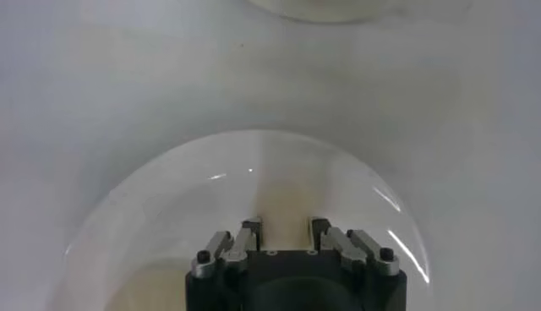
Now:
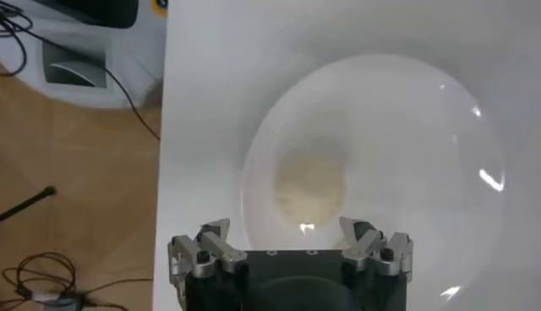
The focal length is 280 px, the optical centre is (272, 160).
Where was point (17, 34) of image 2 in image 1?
out of view
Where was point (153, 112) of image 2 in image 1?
hidden
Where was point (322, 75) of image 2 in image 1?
[180, 148]
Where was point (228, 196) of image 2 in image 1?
out of view
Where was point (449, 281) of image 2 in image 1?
out of view
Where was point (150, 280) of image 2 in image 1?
out of view
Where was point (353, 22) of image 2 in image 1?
[227, 73]
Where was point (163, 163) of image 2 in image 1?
out of view
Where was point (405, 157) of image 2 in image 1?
hidden
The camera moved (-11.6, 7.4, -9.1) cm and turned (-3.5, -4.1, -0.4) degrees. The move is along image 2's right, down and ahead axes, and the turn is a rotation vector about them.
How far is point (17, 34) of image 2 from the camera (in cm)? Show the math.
In image 1: out of view, so can't triangulate
Depth by eye ~ 78.1 cm
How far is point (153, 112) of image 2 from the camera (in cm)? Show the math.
In image 1: hidden, so can't triangulate
Depth by eye ~ 99.9 cm
